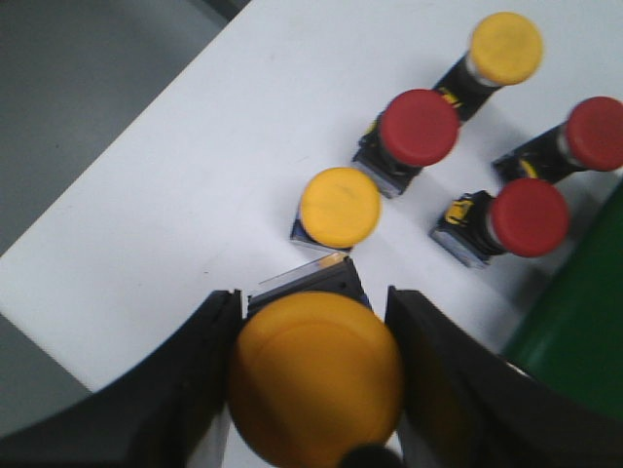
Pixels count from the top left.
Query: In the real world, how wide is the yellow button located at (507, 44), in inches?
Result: 1.4
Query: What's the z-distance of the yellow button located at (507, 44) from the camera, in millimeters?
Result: 239
